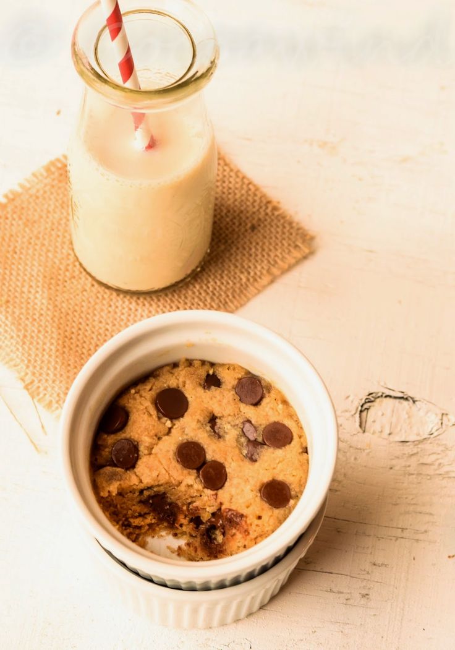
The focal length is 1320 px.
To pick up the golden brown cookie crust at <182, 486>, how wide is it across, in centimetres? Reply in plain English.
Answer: About 7.4 centimeters across.
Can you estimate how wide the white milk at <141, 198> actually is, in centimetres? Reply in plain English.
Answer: Close to 5.2 centimeters.
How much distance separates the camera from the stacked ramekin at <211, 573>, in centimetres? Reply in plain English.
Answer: 41.4 centimeters, roughly.
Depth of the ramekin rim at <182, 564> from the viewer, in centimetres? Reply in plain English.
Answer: About 41.9 centimeters from the camera.
